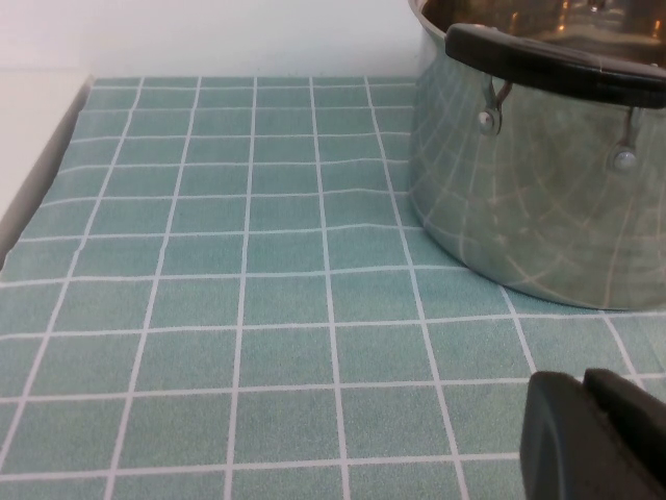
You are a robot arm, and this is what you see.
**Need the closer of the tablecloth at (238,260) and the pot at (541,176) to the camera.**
The pot

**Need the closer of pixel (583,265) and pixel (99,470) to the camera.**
Pixel (99,470)

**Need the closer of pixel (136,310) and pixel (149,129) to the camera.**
Pixel (136,310)

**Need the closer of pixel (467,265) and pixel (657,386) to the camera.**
Pixel (657,386)

